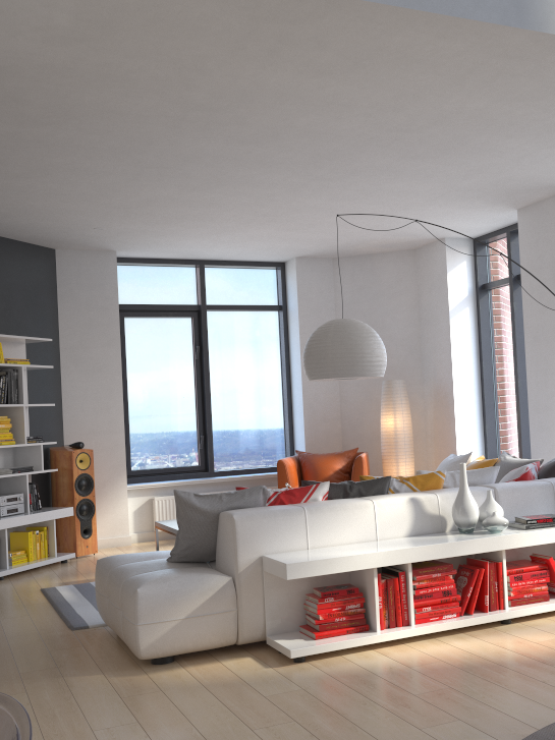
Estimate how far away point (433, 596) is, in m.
4.93
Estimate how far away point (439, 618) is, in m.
4.91
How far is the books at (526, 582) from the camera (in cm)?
522.1
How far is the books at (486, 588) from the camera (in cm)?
509.4
